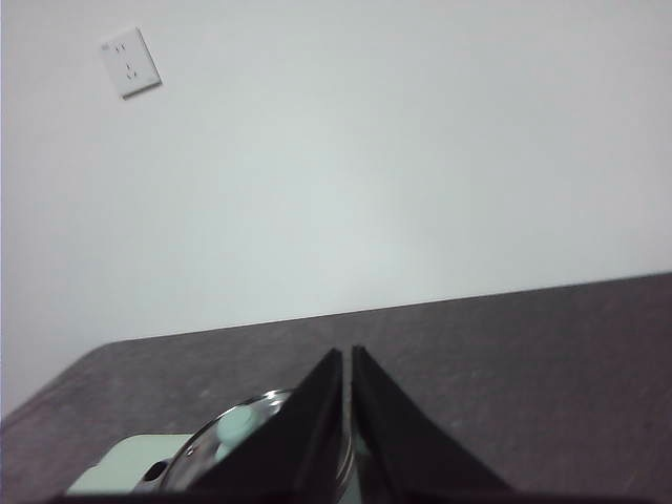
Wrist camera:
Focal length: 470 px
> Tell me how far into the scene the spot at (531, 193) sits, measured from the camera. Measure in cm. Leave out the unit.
68.4
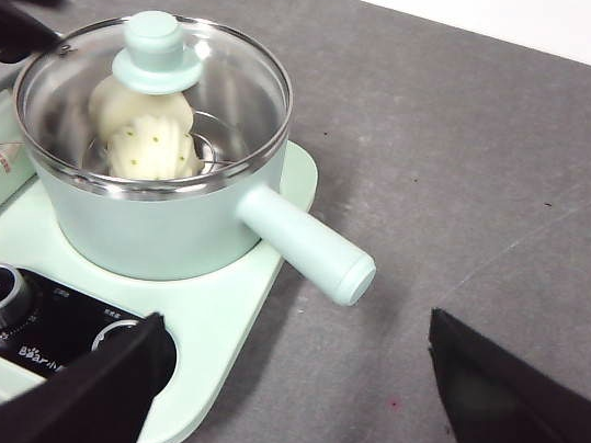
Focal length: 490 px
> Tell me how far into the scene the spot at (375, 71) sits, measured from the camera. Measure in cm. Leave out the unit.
58.0
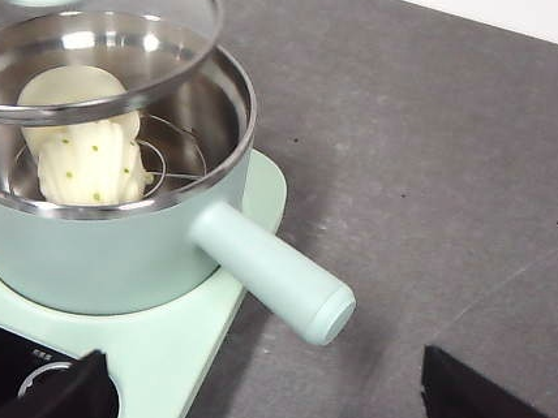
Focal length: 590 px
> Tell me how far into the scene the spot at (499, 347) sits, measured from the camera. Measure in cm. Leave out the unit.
39.1
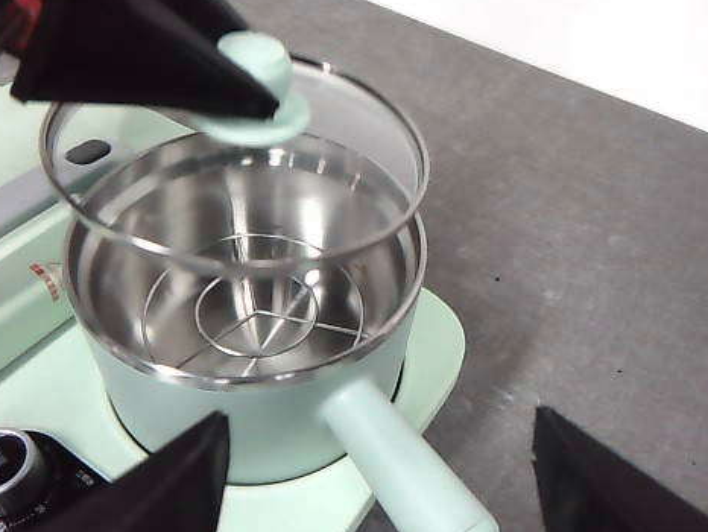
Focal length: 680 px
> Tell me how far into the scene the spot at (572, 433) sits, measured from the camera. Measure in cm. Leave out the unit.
10.8
